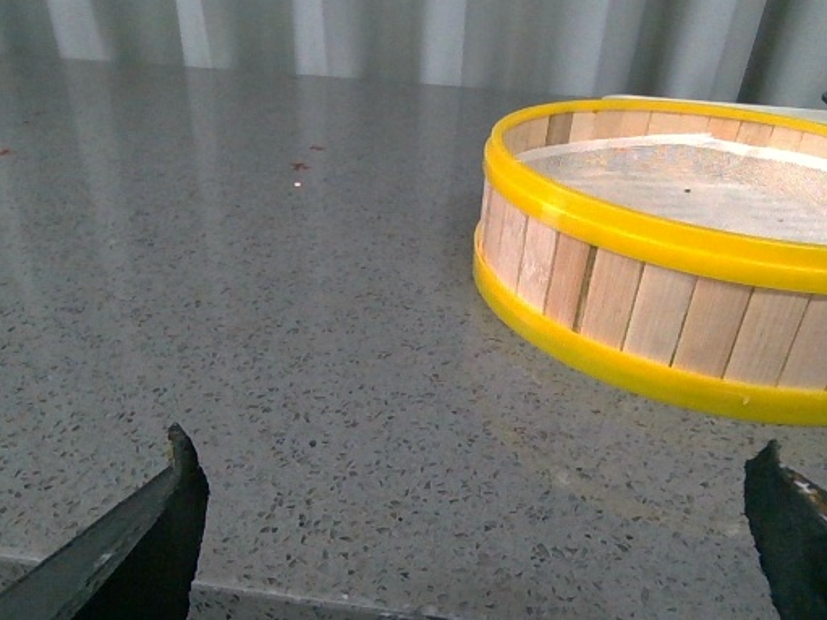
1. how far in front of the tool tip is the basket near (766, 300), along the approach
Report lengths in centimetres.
approx. 10.9 centimetres
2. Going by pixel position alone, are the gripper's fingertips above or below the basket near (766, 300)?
below
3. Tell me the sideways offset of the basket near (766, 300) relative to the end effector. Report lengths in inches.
right: 4.2 inches
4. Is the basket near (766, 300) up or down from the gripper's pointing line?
down
